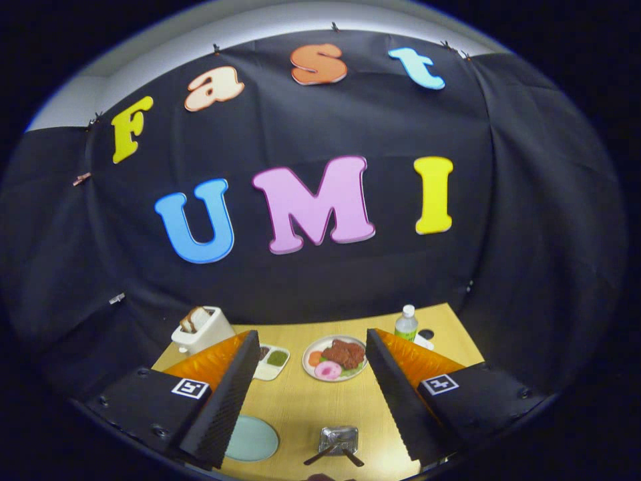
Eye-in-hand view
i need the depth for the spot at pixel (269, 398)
I'd say 448 mm.

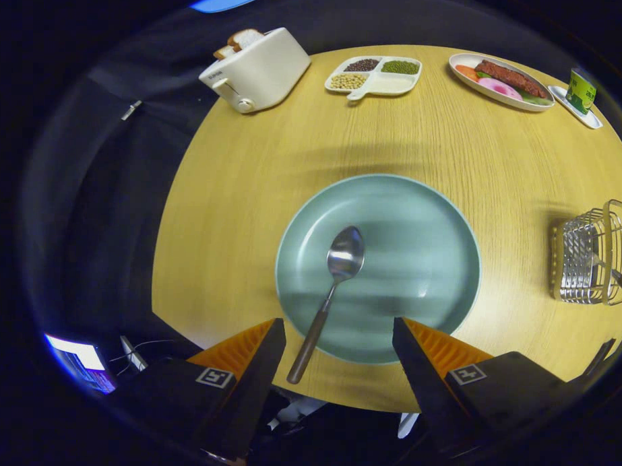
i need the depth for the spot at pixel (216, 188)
I'd say 374 mm.

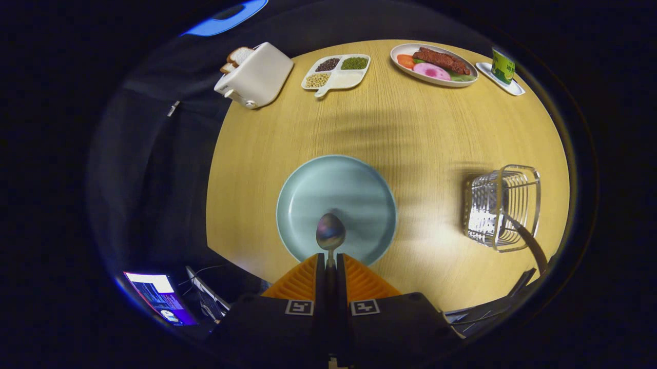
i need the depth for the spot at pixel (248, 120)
I'd say 430 mm.

